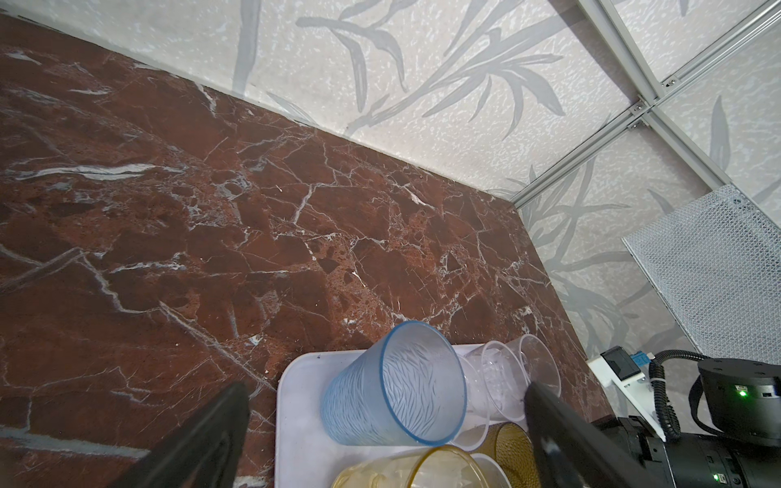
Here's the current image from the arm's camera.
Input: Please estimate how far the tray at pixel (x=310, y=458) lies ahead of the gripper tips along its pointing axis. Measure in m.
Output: about 0.088 m
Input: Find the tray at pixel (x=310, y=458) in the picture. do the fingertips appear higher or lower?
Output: higher
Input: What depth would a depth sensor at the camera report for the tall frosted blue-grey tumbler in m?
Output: about 0.184 m
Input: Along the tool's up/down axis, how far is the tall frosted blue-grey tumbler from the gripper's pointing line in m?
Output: down by 0.084 m
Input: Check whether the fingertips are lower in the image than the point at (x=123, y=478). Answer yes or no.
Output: no
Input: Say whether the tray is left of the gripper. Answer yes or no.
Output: yes
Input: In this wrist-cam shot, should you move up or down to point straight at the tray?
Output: down
